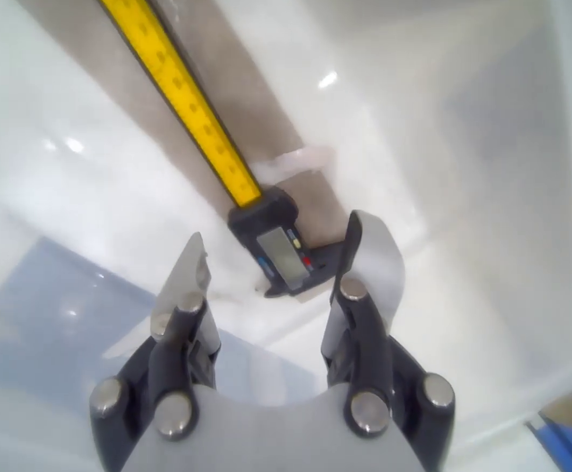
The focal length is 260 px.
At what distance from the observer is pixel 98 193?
130 mm

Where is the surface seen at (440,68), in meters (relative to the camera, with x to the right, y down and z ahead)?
(0.073, -0.079, 0.120)

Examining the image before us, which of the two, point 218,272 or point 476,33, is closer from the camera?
point 476,33

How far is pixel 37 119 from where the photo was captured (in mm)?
107

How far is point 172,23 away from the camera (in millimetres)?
97

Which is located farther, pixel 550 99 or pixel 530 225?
pixel 530 225

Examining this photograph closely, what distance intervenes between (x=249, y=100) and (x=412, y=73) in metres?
0.08

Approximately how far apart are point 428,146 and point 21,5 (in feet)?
0.62

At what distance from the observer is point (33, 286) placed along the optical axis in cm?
15.5

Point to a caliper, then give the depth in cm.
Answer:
[178, 87], 10.1 cm

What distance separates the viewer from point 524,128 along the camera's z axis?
0.14 m

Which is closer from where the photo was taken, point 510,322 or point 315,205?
point 315,205

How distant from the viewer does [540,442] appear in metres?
2.59

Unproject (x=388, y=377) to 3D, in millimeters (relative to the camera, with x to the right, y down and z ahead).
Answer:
(26, 36, 66)

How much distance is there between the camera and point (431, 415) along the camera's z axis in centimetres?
6.2

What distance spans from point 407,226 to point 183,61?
152 mm

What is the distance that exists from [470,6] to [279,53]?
0.09 m

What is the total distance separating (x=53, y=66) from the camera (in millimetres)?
98
